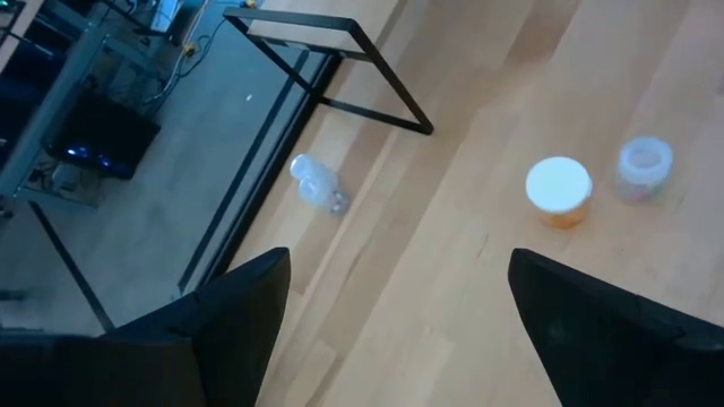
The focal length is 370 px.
- How big is the depth gap between the surface at x=139, y=277 and the white cap at x=560, y=187?
- 190.1 cm
- i need the depth for the surface at x=493, y=202
- 37.2 cm
- camera to the surface at x=413, y=335 distance pls
- 37.1 cm
- the depth at the surface at x=310, y=80?
- 54.3 cm
